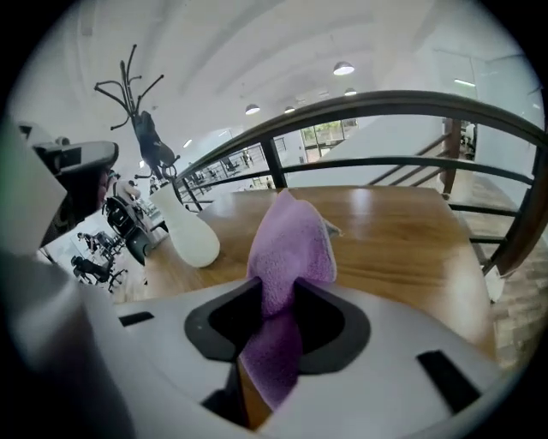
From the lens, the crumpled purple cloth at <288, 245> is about 10.6 centimeters away.
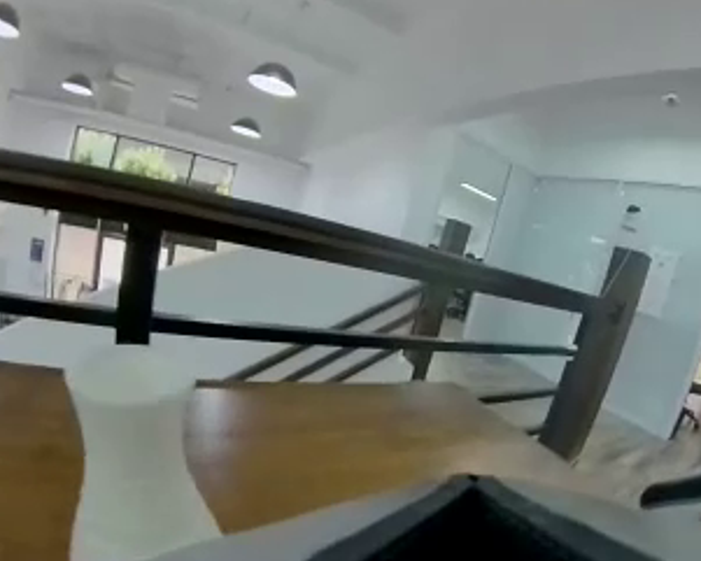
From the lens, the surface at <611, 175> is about 293.9 centimeters away.
